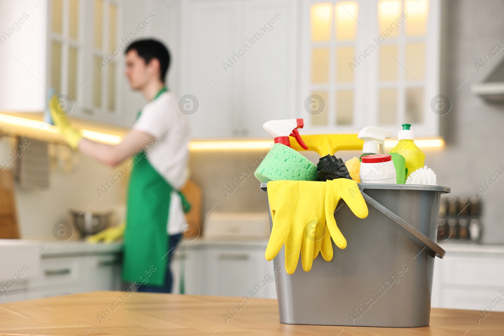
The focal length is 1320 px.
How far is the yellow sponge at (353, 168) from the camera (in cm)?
217.5
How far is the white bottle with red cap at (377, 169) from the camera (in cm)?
212.1
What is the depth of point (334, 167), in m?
2.114
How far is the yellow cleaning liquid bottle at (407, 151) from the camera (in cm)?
221.8
